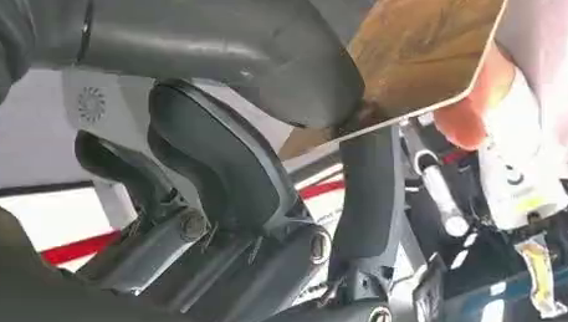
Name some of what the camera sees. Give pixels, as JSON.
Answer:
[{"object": "card", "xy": [431, 26]}]

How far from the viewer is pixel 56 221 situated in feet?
11.002

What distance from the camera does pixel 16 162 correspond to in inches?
115.55

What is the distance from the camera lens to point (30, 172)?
10.268ft

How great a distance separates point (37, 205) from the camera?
328.6 cm

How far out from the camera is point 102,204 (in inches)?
151.32

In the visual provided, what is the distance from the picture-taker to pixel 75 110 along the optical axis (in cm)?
147.3
